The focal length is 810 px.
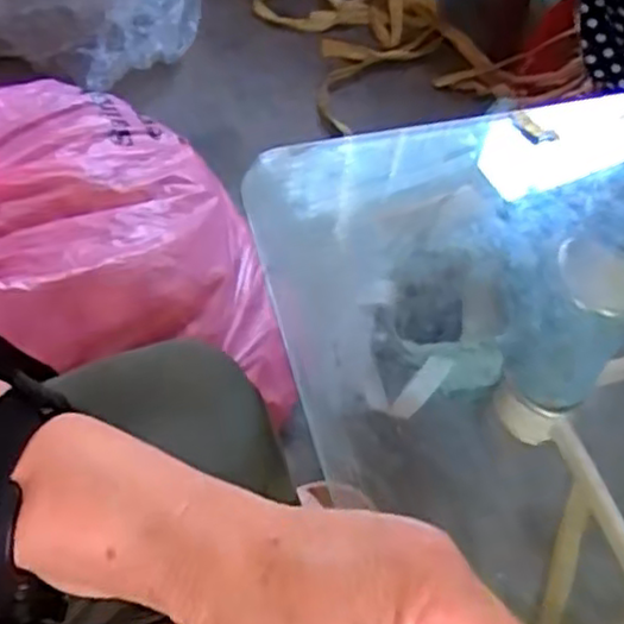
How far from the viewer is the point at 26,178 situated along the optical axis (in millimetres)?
759

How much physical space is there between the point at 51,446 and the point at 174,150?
61.8cm

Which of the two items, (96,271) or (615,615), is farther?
(615,615)

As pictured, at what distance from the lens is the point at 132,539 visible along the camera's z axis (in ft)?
0.831

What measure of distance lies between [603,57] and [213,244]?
58.4cm

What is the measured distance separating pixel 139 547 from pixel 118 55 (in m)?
1.005

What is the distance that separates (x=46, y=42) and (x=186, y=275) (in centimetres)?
59.0

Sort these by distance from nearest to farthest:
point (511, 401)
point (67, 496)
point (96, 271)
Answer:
point (67, 496), point (96, 271), point (511, 401)

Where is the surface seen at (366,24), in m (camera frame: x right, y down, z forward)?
(0.091, -0.476, 1.295)

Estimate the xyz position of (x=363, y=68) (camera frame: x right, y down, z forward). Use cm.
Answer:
(8.0, -38.0, 122.7)

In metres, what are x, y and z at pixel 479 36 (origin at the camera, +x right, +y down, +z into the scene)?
(0.278, -0.458, 1.303)

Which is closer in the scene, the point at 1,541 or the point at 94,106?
the point at 1,541

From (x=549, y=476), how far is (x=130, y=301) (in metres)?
0.445

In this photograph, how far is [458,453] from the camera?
33.50 inches

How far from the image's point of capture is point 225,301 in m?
0.813

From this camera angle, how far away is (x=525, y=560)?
829 millimetres

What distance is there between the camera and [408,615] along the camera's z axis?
0.776 ft

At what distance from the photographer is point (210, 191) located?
82.6cm

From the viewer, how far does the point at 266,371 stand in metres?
0.827

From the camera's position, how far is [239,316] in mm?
831

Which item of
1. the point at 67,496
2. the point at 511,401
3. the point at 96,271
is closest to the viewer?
the point at 67,496

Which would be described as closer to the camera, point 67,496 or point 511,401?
point 67,496

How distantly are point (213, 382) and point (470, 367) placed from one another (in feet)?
1.412
